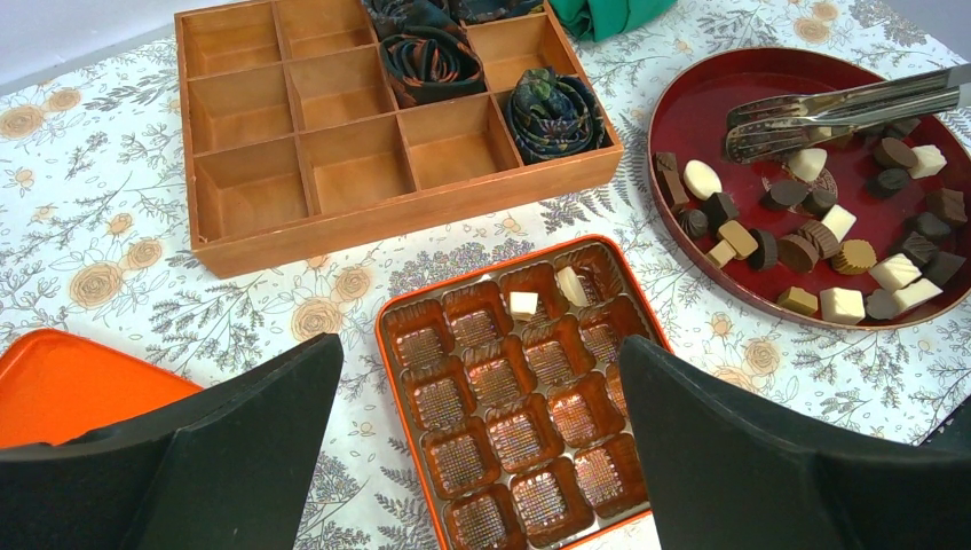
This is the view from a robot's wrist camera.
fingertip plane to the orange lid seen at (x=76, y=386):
9 cm
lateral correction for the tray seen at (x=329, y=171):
left
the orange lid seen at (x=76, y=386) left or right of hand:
left
